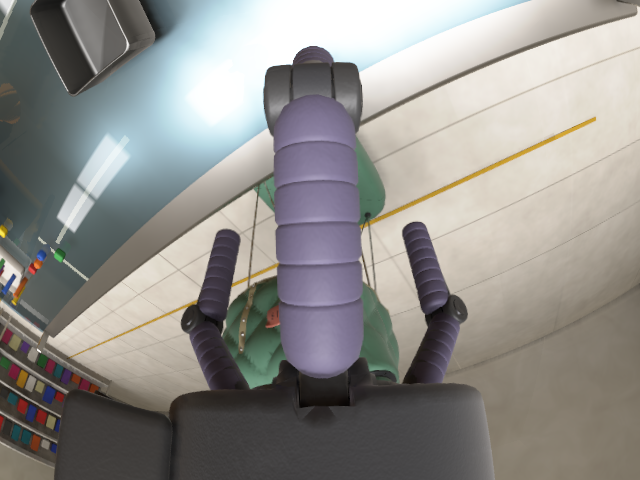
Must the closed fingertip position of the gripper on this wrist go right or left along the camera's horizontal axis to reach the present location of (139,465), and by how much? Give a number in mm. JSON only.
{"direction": "left", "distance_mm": 30}

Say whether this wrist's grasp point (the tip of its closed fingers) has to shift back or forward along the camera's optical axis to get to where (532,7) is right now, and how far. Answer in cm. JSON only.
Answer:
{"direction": "forward", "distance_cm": 6.6}

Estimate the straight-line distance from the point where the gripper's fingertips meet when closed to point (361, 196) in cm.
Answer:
103.1

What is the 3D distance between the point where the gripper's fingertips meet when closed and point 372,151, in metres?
1.16

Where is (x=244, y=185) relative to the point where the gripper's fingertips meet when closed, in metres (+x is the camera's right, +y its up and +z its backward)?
(-0.100, 0.050, -0.249)

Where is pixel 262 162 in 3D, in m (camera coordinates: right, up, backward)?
(-0.072, 0.097, -0.357)

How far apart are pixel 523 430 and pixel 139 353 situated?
4.35m

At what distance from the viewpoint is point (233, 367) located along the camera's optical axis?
0.321ft

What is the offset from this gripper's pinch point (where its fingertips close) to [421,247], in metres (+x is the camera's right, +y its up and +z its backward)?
(0.049, -0.026, -0.005)

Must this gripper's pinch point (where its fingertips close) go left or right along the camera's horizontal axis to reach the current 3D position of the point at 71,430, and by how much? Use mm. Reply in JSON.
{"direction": "left", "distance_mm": 42}

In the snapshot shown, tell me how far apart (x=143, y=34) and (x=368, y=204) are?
103.3 centimetres

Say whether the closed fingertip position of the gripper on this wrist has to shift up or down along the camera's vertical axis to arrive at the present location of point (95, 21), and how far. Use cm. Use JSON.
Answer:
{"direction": "up", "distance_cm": 21.6}

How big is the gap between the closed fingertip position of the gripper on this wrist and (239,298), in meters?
0.59

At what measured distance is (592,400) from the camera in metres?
1.77

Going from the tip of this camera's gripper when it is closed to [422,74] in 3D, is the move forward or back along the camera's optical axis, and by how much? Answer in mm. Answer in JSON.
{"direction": "forward", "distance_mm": 144}

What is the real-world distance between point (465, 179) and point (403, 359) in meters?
2.02

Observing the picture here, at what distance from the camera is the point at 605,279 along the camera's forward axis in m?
1.89

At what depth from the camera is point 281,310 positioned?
0.146ft

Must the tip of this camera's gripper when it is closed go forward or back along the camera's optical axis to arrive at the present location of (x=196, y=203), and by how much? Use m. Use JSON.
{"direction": "forward", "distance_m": 0.269}

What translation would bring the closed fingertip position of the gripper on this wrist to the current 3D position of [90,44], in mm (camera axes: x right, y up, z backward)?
(-258, 198, -78)
